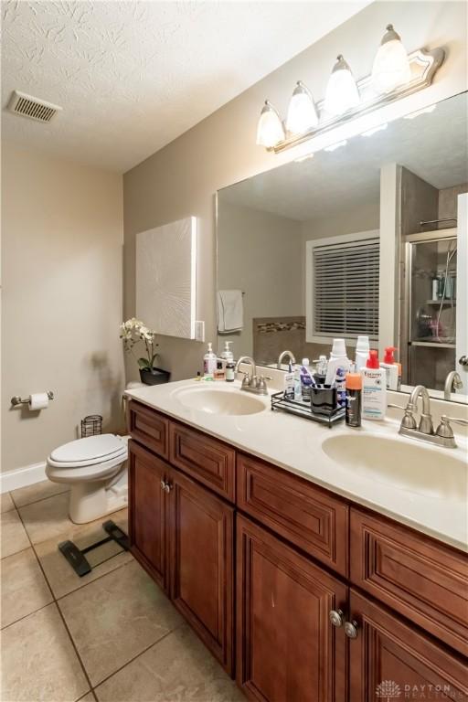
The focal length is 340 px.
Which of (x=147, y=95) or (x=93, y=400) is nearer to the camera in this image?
(x=147, y=95)

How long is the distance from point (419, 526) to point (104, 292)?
2.69 metres

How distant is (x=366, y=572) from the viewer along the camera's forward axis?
0.72 m

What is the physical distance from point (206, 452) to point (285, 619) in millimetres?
492

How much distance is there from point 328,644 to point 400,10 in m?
1.91

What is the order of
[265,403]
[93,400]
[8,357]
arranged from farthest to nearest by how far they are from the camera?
[93,400] > [8,357] > [265,403]

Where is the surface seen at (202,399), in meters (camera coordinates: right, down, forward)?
(-0.15, 0.24, 1.64)

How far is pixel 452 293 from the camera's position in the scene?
1.08 metres

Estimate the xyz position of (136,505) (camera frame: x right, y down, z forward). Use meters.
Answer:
(-0.45, 0.71, 1.57)

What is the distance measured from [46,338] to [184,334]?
3.70 ft

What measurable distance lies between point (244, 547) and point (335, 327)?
0.87m

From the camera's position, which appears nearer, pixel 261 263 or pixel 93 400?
pixel 261 263

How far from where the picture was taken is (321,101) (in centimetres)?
138

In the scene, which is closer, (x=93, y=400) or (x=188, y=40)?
(x=188, y=40)

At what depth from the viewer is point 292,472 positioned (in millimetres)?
848

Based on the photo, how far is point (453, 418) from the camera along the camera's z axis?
1058 millimetres

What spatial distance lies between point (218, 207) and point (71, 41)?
91cm

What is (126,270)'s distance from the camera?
285 cm

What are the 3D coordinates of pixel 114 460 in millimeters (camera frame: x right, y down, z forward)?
(-685, 627, 1954)

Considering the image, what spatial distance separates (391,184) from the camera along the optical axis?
1.21 metres

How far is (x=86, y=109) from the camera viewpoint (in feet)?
6.22

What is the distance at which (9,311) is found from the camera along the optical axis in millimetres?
2344

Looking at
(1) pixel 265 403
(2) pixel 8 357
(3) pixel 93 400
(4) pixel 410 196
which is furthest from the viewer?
(3) pixel 93 400
